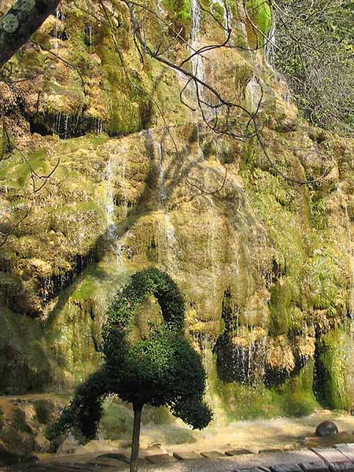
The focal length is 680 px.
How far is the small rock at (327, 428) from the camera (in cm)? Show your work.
Opposite edges: (315, 429), (338, 429)
Physical span ≈ 29.6 cm
Span in the image = 338 − 315 = 23 px
Distance from the camera = focal length × physical span ÷ span in the image = 680 × 29.6 ÷ 23 = 875.1 cm
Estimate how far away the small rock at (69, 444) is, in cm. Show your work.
Opposite edges: (59, 445), (79, 445)
Physical span ≈ 21.9 cm
Span in the image = 79 − 59 = 20 px
Distance from the camera = focal length × physical span ÷ span in the image = 680 × 21.9 ÷ 20 = 744.6 cm
